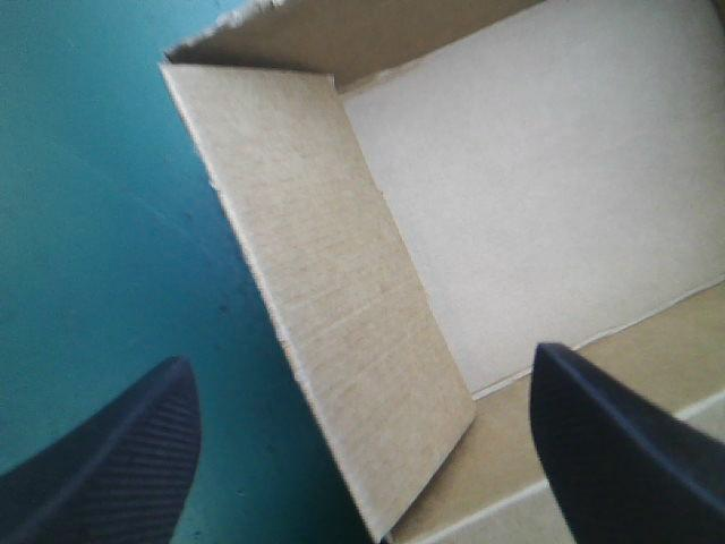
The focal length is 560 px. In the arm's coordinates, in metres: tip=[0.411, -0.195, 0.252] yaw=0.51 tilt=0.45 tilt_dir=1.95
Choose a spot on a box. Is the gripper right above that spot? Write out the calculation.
Box: at (459, 184)
Where the gripper would land: (341, 333)
Gap right in the picture ≈ 0.064 m
Gap up in the picture ≈ 0.078 m
Picture right, in the arm's axes = (cos(yaw), sin(yaw)) = (cos(0.51), sin(0.51)) = (0.873, 0.488)
Picture up, in the arm's axes = (-sin(yaw), cos(yaw)) = (-0.488, 0.873)
Move = gap right × picture right + gap up × picture up = 0.064 × (0.873, 0.488) + 0.078 × (-0.488, 0.873) = (0.018, 0.099) m
New position = tip + move = (0.411, -0.195) + (0.018, 0.099) = (0.429, -0.096) m
Distance to move = √(0.018² + 0.099²) = 0.101 m
Lined up (within 0.02 m)? 0.101 ≥ 0.02, so no
